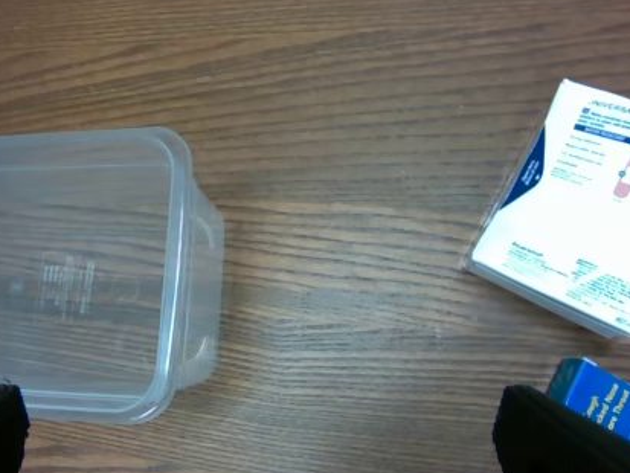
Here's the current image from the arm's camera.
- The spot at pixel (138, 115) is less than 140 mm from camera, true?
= Nope.
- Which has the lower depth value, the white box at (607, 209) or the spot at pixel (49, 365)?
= white box at (607, 209)
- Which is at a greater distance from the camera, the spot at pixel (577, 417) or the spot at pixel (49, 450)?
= spot at pixel (49, 450)
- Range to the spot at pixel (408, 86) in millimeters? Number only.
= 325
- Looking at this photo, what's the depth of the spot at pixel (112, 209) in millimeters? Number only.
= 328
